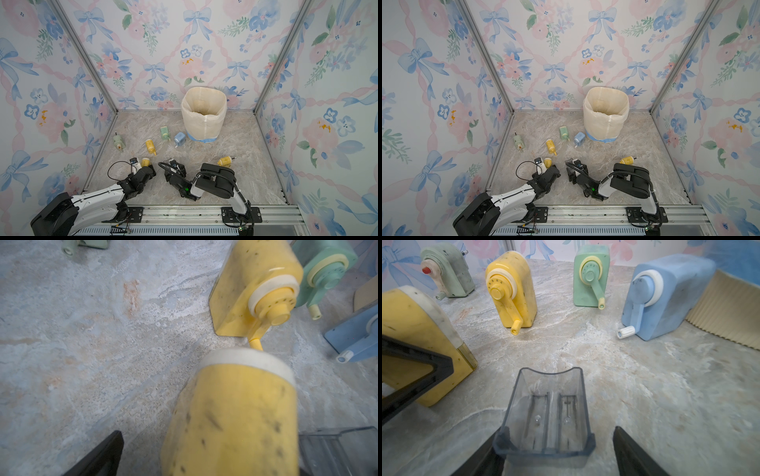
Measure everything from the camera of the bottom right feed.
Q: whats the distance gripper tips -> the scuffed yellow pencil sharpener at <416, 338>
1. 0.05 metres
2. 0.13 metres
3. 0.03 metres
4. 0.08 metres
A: 2
